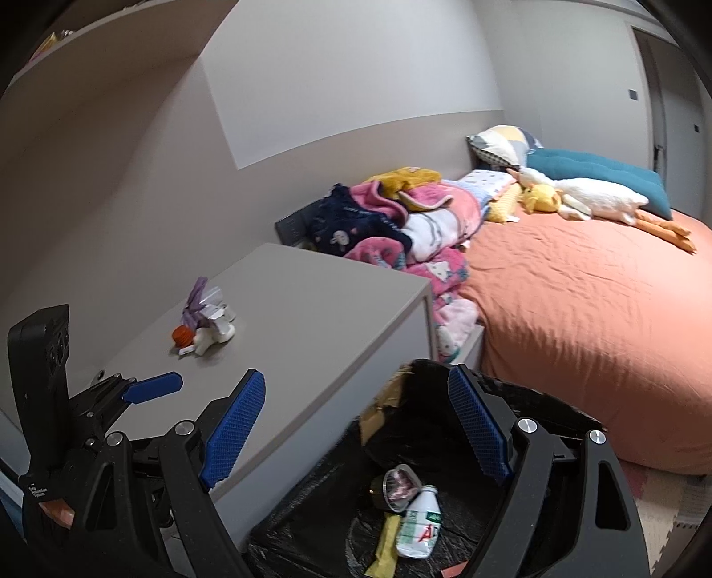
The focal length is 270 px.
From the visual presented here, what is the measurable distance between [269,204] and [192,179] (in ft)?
0.746

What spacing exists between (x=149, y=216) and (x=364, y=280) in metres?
0.501

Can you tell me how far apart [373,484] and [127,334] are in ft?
2.052

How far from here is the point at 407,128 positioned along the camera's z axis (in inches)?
38.67

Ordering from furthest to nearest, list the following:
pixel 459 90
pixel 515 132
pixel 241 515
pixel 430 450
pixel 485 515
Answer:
pixel 515 132, pixel 459 90, pixel 430 450, pixel 485 515, pixel 241 515

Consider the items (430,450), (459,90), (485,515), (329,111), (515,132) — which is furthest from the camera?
(515,132)

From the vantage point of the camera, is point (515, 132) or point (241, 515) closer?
point (241, 515)

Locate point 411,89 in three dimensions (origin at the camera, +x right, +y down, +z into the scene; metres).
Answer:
(0.245, -0.949, 0.945)

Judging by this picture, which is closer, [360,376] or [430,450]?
[360,376]

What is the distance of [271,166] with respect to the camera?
0.645 m

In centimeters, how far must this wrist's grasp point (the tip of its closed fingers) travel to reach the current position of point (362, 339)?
20.1

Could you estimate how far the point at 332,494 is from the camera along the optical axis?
31.2cm

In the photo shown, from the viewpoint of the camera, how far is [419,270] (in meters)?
0.696

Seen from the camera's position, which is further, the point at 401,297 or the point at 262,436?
the point at 401,297

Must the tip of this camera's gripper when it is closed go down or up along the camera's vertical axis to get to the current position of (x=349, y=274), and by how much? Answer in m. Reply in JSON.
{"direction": "up", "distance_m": 0.080}

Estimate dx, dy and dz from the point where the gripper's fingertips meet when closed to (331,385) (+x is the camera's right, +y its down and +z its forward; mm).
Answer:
(-29, 57, 159)

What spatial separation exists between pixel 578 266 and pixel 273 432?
0.992 meters

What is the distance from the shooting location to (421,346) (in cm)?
43.1

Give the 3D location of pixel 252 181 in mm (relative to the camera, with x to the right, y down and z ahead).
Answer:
(-268, -306, 625)

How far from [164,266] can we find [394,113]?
97.8 centimetres

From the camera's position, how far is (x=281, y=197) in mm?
698

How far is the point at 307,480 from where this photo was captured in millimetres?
281

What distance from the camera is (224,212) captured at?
59.8 centimetres

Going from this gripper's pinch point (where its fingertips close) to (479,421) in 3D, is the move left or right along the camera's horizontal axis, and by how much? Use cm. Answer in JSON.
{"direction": "right", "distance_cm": 4.1}

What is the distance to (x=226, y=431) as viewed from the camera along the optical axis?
0.076 metres

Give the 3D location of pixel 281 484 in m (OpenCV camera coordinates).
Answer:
(-0.093, 0.227, 0.271)

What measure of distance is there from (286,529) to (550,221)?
1347 mm
